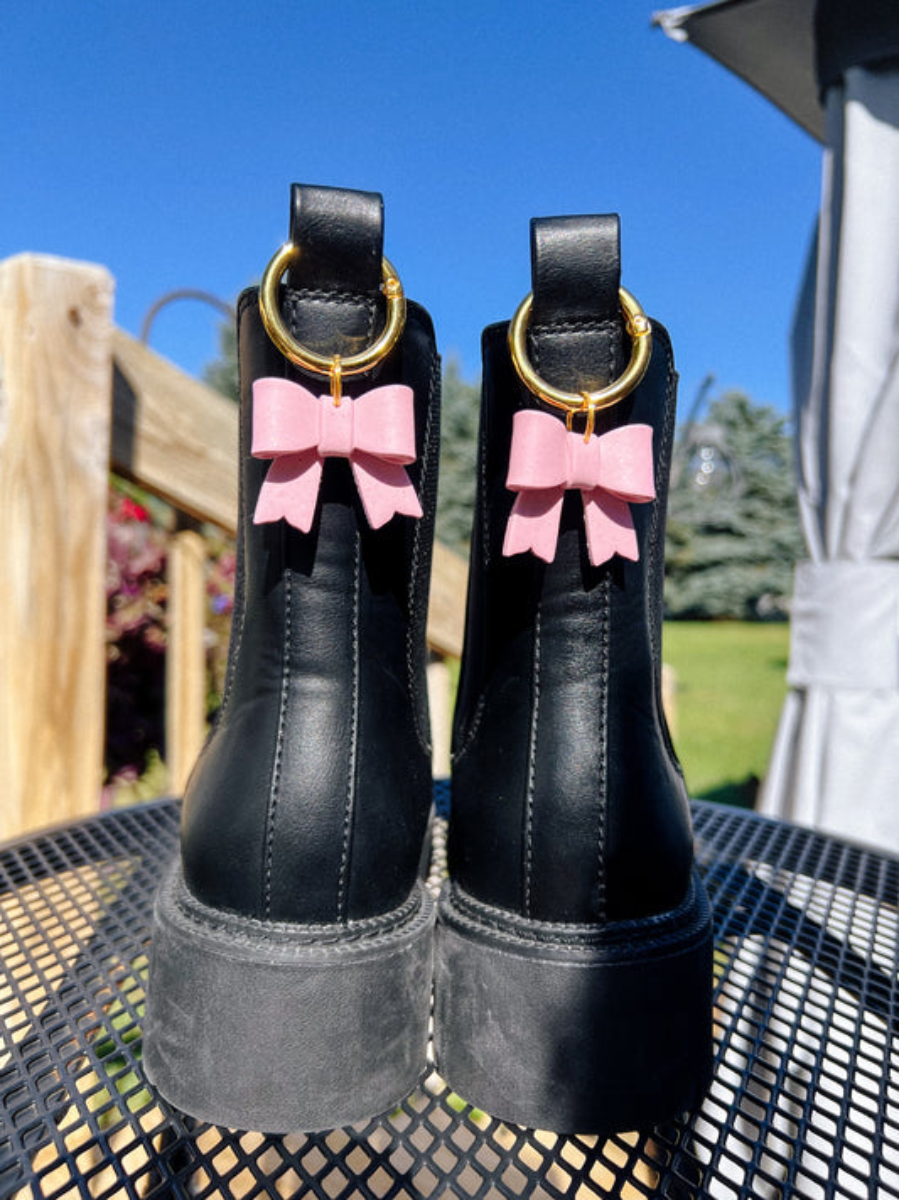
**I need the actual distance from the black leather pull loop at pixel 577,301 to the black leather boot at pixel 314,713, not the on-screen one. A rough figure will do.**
~5 inches

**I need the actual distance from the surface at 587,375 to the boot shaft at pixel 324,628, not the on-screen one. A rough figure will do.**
~3 inches

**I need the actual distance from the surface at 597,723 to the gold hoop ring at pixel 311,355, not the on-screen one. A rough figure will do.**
~4 inches

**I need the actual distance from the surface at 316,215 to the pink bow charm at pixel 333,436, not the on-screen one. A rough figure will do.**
~2 inches

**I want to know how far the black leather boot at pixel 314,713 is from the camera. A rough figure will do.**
8 inches from the camera.

